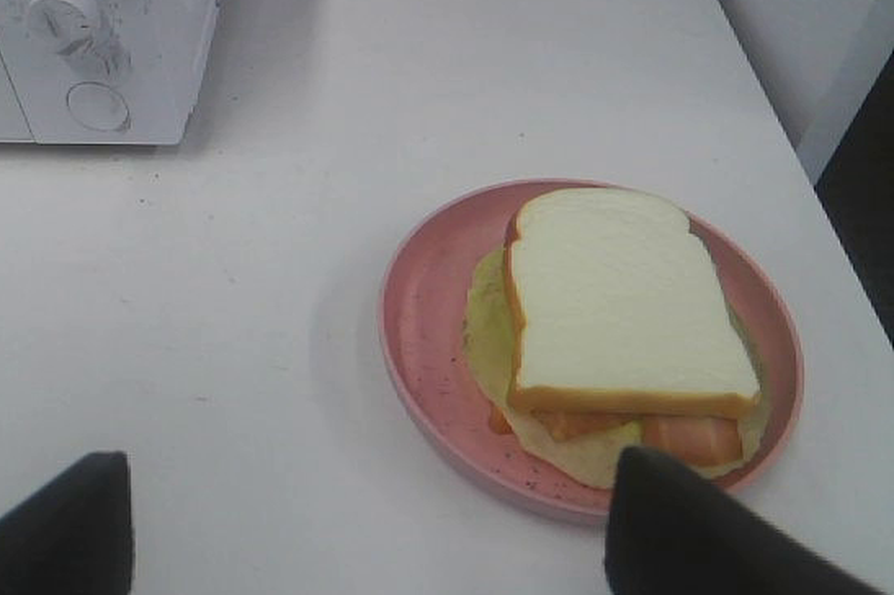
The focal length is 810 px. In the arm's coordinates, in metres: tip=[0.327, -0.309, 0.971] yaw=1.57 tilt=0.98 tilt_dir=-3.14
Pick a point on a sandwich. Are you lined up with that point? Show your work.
Sandwich: at (631, 304)
Where the gripper would land if lowered vertically: below the image
Gap right in the image ~ 0.128 m
Gap up in the image ~ 0.175 m
Image right, in the arm's axes = (cos(yaw), sin(yaw)) = (cos(1.57), sin(1.57)) = (0.001, 1.000)
Image up, in the arm's axes = (-sin(yaw), cos(yaw)) = (-1.000, 0.001)
Move = gap right * image right + gap up * image up = 0.128 * (0.001, 1.000) + 0.175 * (-1.000, 0.001) = (-0.175, 0.128) m
Target = tip + move = (0.327, -0.309) + (-0.175, 0.128) = (0.152, -0.181) m
Length of the move = sqrt((-0.175)**2 + 0.128**2) = 0.217 m
Lined up (within 0.02 m)? 0.217 >= 0.02, so no
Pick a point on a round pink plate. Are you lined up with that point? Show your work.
Round pink plate: at (419, 321)
Where the gripper would land if lowered vertically: below the image
Gap right in the image ~ 0.033 m
Gap up in the image ~ 0.194 m
Image right, in the arm's axes = (cos(yaw), sin(yaw)) = (cos(1.57), sin(1.57)) = (0.001, 1.000)
Image up, in the arm's axes = (-sin(yaw), cos(yaw)) = (-1.000, 0.001)
Move = gap right * image right + gap up * image up = 0.033 * (0.001, 1.000) + 0.194 * (-1.000, 0.001) = (-0.194, 0.033) m
Target = tip + move = (0.327, -0.309) + (-0.194, 0.033) = (0.133, -0.276) m
Length of the move = sqrt((-0.194)**2 + 0.033**2) = 0.197 m
Lined up (within 0.02 m)? 0.197 >= 0.02, so no
